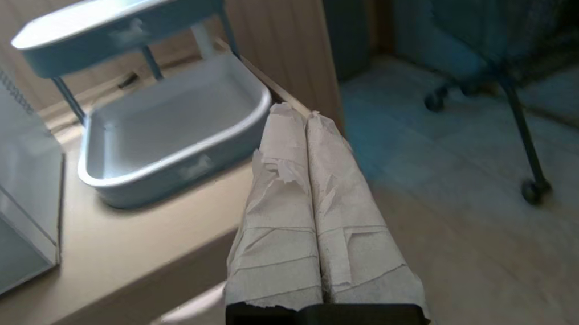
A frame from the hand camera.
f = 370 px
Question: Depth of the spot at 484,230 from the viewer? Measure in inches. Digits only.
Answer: 57.6

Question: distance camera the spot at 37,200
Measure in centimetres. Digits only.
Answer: 53.1

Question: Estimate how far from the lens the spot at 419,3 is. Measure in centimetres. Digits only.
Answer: 210.3

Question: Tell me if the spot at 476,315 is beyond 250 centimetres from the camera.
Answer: no

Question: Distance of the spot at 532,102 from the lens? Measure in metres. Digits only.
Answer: 1.884

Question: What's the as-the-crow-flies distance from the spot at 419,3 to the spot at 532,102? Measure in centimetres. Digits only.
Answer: 79.3

